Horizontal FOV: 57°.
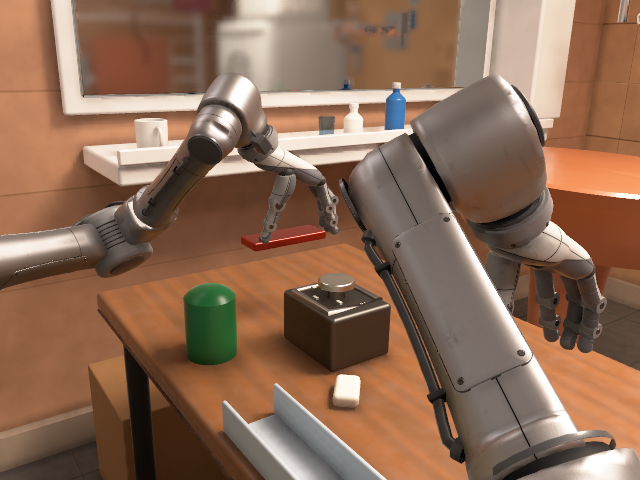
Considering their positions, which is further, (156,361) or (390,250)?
(156,361)

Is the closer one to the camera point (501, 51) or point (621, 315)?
point (501, 51)

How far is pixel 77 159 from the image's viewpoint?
183.8 centimetres

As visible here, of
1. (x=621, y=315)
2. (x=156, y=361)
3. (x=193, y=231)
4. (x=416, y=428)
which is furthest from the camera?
(x=621, y=315)

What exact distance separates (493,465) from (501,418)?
0.078 ft

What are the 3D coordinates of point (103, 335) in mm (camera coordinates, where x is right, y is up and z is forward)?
(-751, -331, 2035)

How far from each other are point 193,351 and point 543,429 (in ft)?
2.666

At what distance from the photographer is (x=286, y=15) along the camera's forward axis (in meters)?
2.047

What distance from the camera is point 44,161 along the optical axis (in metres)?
1.785

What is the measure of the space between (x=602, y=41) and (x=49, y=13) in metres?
2.820

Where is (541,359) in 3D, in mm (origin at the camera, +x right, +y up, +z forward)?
(397, -214, 1051)

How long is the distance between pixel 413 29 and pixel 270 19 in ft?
2.192

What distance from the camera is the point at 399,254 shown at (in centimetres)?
37.5

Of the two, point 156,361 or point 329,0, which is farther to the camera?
point 329,0

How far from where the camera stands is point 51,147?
1.786 metres

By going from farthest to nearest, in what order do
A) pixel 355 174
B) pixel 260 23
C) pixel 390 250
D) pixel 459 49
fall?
pixel 459 49 > pixel 260 23 > pixel 355 174 > pixel 390 250

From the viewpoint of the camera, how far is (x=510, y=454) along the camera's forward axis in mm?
275

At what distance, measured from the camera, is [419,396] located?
930mm

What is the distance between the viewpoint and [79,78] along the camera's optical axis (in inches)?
68.03

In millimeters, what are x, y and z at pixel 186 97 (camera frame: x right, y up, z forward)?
(-439, 468, 1929)

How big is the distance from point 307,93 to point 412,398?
1.506 metres

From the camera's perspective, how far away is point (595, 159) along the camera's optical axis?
212.5cm

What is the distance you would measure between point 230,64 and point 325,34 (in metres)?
0.403
